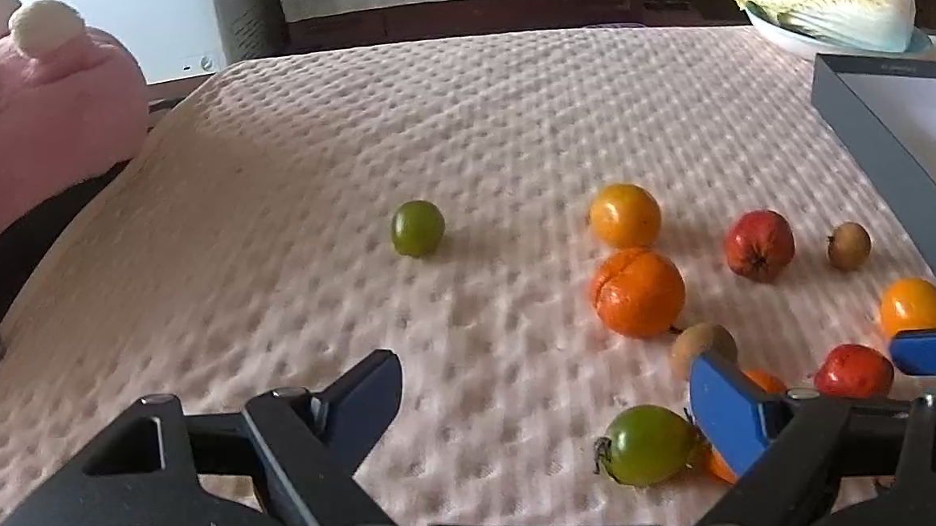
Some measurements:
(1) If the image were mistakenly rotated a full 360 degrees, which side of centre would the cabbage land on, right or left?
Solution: right
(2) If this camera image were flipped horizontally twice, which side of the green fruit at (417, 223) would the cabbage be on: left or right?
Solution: right
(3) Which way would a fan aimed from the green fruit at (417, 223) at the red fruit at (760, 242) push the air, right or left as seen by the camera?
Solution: right
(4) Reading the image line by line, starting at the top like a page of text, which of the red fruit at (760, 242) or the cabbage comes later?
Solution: the red fruit
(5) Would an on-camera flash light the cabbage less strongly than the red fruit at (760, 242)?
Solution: yes
